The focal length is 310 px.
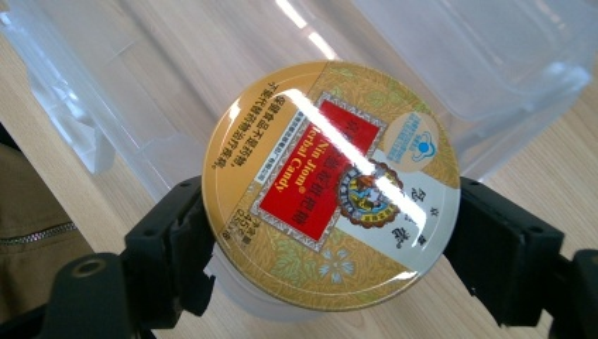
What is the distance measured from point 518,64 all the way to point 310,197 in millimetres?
247

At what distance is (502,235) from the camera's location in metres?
0.07

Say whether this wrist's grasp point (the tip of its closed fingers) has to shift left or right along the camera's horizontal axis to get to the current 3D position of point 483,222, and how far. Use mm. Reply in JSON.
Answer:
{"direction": "right", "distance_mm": 36}

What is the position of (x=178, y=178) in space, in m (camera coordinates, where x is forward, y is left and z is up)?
(0.227, 0.089, -0.007)

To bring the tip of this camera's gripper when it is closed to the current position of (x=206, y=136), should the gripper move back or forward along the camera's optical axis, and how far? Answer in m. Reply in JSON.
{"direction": "forward", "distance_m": 0.117}

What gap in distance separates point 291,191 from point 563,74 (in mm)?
271

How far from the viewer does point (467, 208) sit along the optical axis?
8.0 cm

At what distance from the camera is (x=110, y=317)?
4.9 centimetres

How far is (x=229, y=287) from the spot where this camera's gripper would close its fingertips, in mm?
141

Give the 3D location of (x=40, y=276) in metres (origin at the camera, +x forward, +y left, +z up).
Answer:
(0.242, 0.205, -0.085)

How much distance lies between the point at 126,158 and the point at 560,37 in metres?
0.35

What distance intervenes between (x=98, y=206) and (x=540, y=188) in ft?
1.07

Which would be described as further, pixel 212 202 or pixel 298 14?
pixel 298 14

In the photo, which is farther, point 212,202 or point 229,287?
point 229,287

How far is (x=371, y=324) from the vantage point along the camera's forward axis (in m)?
0.21

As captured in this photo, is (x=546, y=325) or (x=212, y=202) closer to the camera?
(x=212, y=202)

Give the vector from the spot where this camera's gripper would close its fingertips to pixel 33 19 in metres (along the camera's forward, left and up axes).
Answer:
(0.027, 0.130, 0.075)

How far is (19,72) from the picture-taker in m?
0.24

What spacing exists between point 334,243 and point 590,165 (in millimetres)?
258

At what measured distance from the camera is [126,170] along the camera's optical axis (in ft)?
0.75

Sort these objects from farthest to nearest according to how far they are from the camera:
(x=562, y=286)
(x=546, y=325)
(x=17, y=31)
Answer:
(x=546, y=325)
(x=17, y=31)
(x=562, y=286)

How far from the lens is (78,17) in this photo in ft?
0.80

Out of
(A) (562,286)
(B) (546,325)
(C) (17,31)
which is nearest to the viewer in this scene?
(A) (562,286)

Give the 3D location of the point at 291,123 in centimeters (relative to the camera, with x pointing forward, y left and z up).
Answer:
(8.1, 0.2, 1.2)

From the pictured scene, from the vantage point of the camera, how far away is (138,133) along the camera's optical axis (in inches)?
9.10

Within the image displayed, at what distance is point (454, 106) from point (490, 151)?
0.04 metres

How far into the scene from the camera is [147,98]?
0.768ft
